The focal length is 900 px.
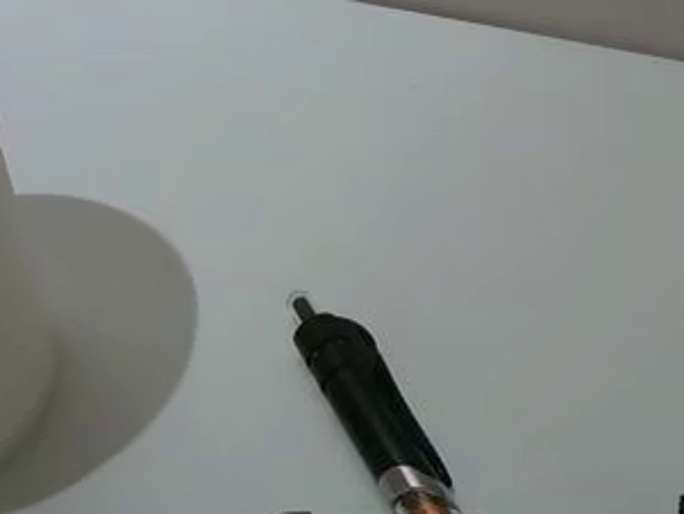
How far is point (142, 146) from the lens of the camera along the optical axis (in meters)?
0.269

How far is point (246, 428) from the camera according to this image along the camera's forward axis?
0.692 ft

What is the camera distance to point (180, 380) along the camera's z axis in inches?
8.67

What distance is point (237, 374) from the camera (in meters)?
0.221

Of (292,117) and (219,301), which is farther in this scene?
(292,117)

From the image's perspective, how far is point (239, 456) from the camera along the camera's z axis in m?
0.206

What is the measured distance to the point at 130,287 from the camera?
9.38 inches

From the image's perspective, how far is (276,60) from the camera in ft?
0.948

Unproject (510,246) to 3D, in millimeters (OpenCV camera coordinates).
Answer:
(46, -3, 240)

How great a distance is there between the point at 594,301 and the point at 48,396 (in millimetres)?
135

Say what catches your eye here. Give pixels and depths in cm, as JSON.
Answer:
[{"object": "black pen", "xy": [412, 487], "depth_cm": 18.5}]

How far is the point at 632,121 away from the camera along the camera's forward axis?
264mm

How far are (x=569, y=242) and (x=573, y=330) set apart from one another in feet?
0.094

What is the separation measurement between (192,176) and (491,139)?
8.7cm

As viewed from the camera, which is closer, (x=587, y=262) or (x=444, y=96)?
(x=587, y=262)

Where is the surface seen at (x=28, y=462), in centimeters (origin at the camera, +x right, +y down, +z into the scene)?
(-6.8, 4.6, 20.8)

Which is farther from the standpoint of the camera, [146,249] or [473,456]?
[146,249]
